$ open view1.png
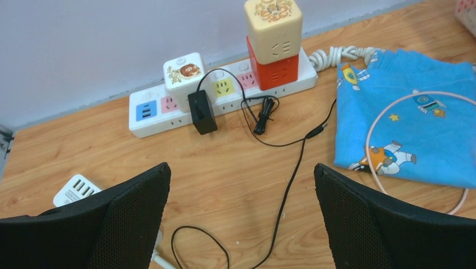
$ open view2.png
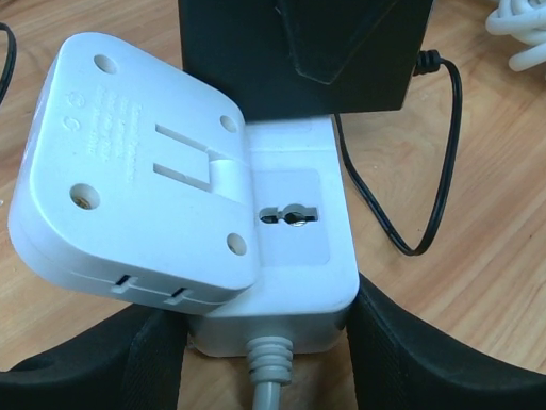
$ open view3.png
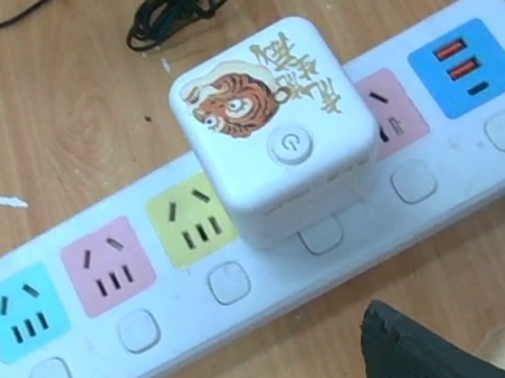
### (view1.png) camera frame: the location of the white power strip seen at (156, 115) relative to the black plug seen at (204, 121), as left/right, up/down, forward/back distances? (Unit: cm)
8.4 left, then 1.4 up, then 6.2 forward

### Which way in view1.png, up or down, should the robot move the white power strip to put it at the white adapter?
down

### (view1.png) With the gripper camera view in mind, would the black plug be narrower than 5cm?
Yes

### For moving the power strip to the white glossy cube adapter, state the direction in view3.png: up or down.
up

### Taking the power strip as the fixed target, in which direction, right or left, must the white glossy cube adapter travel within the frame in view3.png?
left

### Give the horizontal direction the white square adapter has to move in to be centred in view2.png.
right

